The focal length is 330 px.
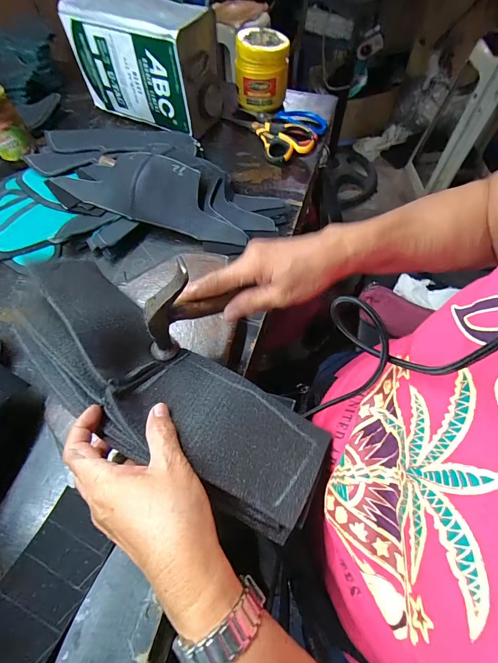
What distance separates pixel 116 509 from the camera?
0.663ft

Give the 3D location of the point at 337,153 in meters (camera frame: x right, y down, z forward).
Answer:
(0.426, -0.861, 1.566)

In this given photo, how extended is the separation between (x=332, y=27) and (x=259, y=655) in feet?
7.352

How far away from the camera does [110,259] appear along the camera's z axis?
451mm

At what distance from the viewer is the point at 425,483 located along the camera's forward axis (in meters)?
0.182

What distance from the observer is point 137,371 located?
1.017 feet

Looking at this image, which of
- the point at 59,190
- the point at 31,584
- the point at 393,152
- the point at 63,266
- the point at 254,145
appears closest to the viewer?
the point at 31,584

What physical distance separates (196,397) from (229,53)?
1639mm

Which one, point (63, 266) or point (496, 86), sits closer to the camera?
point (63, 266)

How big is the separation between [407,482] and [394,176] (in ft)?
5.448

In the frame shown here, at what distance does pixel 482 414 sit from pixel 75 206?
1.787ft

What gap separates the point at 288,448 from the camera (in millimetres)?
259

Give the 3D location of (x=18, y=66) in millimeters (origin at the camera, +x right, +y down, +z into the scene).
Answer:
(-452, -519, 634)

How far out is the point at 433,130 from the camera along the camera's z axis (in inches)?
57.57

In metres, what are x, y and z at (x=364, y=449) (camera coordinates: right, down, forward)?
(0.082, 0.084, 0.232)

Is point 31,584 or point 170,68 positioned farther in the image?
point 170,68

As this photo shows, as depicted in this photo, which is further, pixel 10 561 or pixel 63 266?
pixel 63 266

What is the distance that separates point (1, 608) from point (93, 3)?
76.3cm

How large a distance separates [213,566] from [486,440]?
0.164 meters

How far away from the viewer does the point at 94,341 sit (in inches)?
11.37

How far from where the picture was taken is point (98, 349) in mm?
287

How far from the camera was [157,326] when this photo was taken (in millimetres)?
290

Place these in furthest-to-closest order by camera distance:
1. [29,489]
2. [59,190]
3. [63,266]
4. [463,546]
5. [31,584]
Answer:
[59,190] > [63,266] > [29,489] > [31,584] > [463,546]
